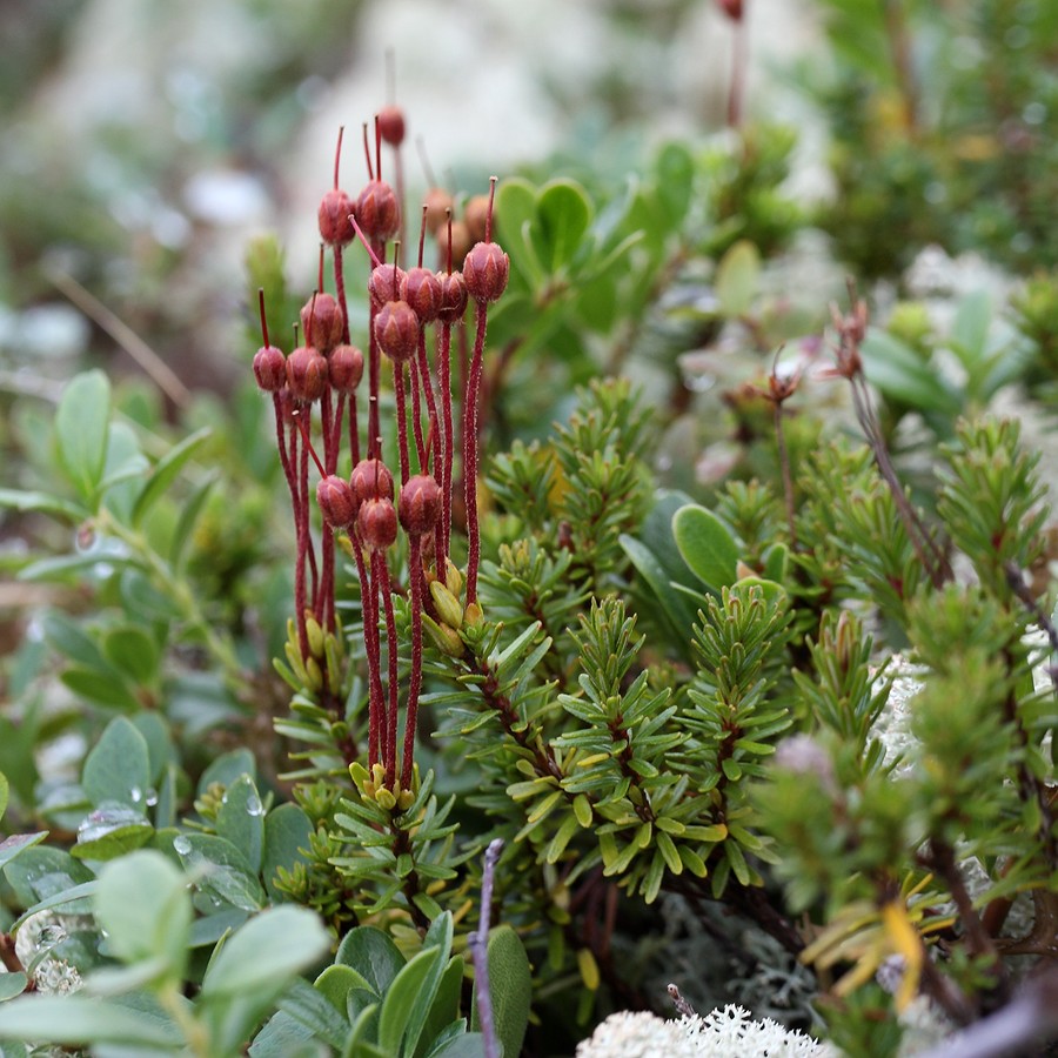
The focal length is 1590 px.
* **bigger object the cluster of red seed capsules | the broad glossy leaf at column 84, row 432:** the cluster of red seed capsules
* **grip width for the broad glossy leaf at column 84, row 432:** 0.5 cm
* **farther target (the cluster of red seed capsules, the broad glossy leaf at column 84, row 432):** the broad glossy leaf
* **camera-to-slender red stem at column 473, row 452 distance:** 11.4 cm
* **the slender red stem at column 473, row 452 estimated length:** 2.2 cm
